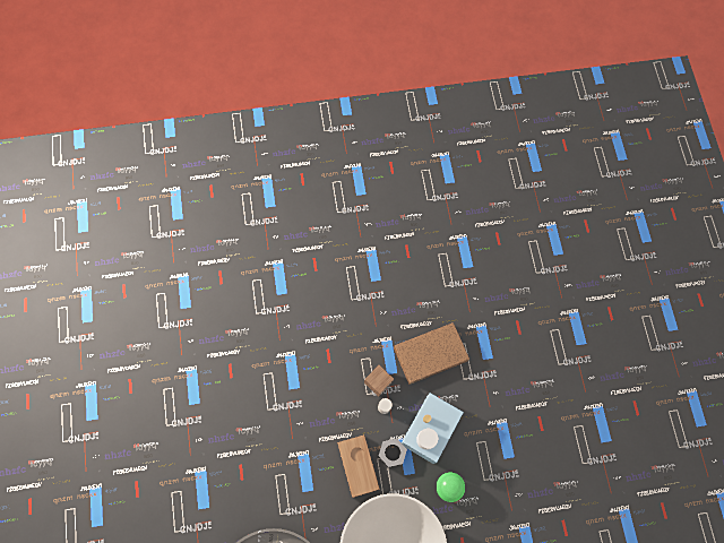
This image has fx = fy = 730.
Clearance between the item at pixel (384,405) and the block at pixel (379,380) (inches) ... 0.4 inches
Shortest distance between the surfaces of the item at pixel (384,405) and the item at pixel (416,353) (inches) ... 1.7 inches
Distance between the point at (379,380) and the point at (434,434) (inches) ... 4.8 inches
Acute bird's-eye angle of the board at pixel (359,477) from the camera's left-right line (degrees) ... 74 degrees
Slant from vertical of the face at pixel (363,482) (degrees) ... 90 degrees
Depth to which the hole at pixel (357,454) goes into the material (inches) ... 0.2 inches
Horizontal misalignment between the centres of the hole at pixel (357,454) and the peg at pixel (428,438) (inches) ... 4.1 inches
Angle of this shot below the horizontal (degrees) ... 72 degrees
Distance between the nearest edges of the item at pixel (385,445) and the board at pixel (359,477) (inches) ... 0.5 inches
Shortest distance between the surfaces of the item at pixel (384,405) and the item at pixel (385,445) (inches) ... 1.7 inches
